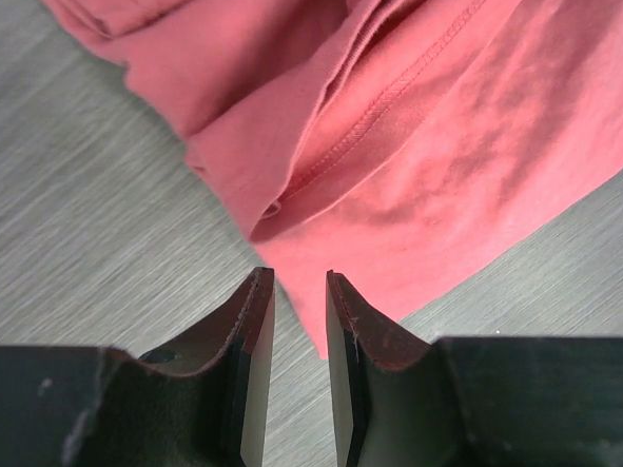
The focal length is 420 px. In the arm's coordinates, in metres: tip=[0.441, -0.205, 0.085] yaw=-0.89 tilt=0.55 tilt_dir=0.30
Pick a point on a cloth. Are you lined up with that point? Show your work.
Cloth: pixel (389, 124)
Where the gripper would land: (278, 234)
Offset right in the image ≈ 0.039 m
Offset up in the image ≈ 0.051 m
Image right, in the arm's axes = (cos(yaw), sin(yaw)) = (cos(-0.89), sin(-0.89)) = (0.629, -0.777)
Image up, in the arm's axes = (-sin(yaw), cos(yaw)) = (0.777, 0.629)
Move = offset right × image right + offset up × image up = 0.039 × (0.629, -0.777) + 0.051 × (0.777, 0.629) = (0.064, 0.002) m
New position = tip + move = (0.441, -0.205) + (0.064, 0.002) = (0.505, -0.203) m
Length of the move = √(0.064² + 0.002²) = 0.064 m
Lined up (within 0.02 m)? 0.064 ≥ 0.02, so no
